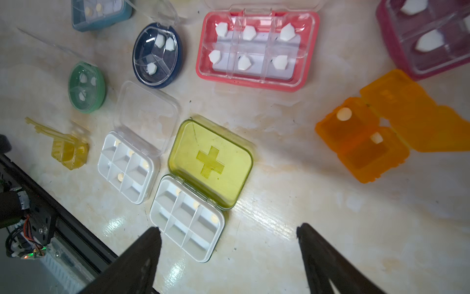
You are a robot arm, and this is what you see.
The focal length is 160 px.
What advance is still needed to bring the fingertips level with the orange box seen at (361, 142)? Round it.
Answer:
about 6 cm
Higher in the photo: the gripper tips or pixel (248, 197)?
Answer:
pixel (248, 197)
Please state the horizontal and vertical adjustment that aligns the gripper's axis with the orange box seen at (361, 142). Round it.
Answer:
right: 11 cm, up: 3 cm
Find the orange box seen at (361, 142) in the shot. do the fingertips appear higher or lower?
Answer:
lower
